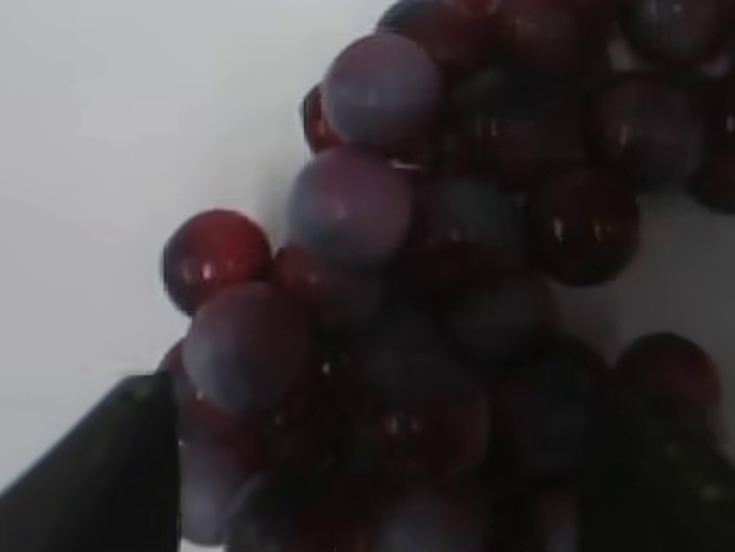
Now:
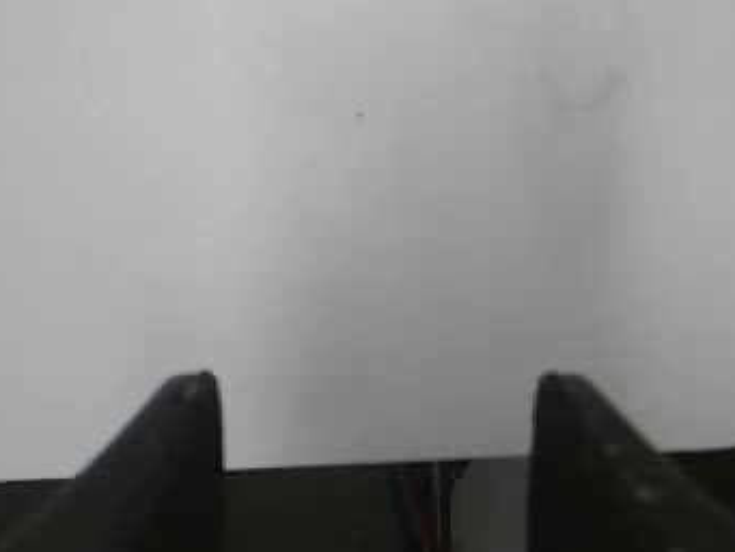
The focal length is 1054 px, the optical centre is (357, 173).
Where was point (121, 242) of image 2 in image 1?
out of view
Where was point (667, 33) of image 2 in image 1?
out of view
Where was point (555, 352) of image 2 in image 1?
out of view
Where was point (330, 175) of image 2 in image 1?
out of view
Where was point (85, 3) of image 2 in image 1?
out of view
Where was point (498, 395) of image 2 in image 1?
out of view
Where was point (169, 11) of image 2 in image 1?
out of view
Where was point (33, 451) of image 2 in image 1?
out of view
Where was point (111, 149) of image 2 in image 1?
out of view
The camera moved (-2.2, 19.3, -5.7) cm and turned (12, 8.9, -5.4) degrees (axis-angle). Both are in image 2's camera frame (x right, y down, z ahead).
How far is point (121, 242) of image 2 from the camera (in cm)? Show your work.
Same point in image 1: out of view, so can't triangulate
Estimated depth ≈ 23.5 cm
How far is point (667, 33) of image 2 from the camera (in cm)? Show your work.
Same point in image 1: out of view, so can't triangulate
Estimated depth ≈ 22.7 cm
